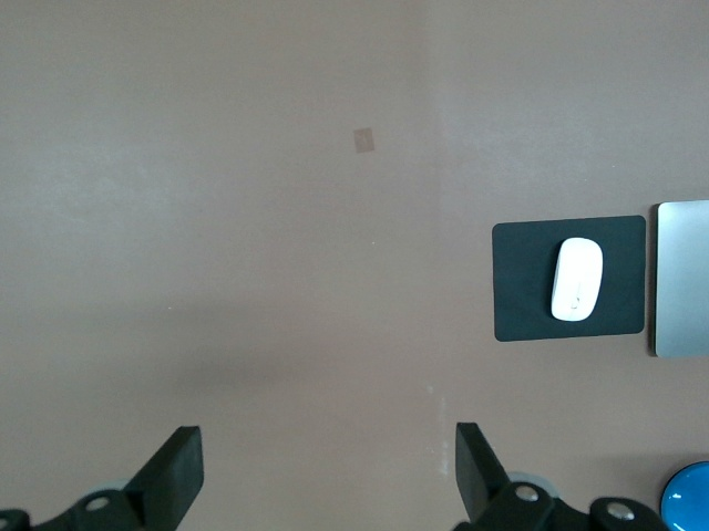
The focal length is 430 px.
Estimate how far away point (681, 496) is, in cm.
60.6
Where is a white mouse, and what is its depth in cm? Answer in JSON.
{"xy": [578, 279], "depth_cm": 56.1}
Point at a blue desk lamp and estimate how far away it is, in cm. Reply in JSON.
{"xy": [690, 499], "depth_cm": 60.6}
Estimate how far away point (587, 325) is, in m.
0.588
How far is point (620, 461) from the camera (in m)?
0.613
